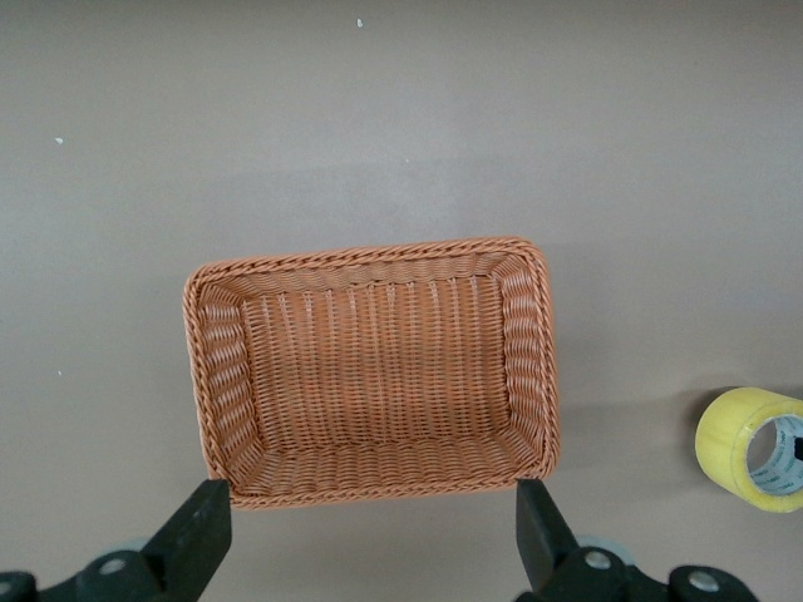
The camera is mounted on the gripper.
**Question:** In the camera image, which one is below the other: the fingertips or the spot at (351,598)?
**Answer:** the spot at (351,598)

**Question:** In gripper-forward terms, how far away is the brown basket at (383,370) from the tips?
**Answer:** 348 mm

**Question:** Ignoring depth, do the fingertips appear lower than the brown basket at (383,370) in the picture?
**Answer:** yes

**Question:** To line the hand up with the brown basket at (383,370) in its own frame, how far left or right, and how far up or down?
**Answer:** left 14 mm; down 36 mm

